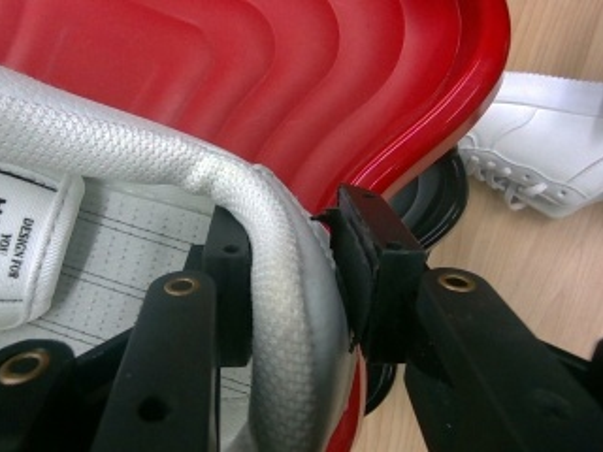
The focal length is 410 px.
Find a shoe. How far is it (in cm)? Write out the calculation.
Position in the image: (562, 145)
Edge pixels: (558, 218), (572, 79)
Span in pixels = √((572 − 558)² + (218 − 79)²) = 140 px
Physical span ≈ 12.5 cm
Depth = focal length × physical span / span in pixels = 410 × 12.5 / 140 = 36.6 cm
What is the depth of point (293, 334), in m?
0.077
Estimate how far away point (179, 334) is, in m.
0.064
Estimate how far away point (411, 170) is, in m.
0.174
